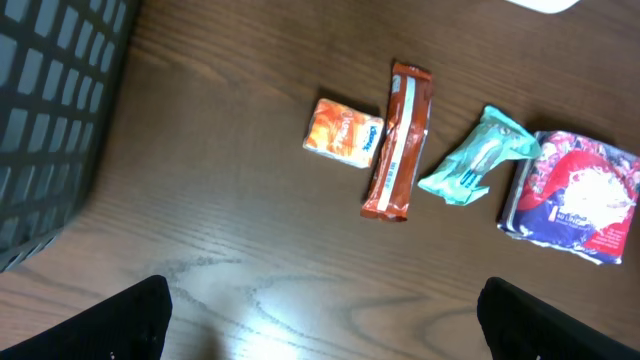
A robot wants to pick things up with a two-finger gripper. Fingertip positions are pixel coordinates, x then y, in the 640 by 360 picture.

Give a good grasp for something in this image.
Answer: [[330, 168], [351, 102]]

